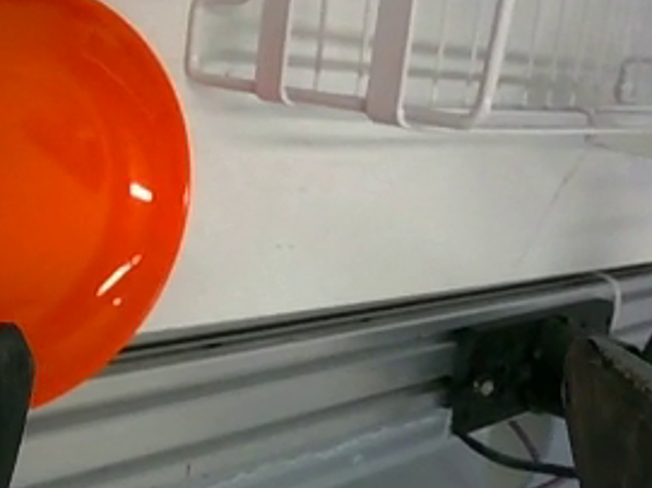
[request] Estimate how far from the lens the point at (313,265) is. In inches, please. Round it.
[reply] 18 in.
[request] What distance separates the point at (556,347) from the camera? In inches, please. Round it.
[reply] 24 in.
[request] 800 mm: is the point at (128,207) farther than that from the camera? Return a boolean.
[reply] False
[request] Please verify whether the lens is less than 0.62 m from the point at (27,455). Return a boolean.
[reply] True
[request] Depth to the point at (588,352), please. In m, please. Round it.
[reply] 0.14 m.
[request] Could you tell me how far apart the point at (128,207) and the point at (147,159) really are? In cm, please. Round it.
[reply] 2 cm.
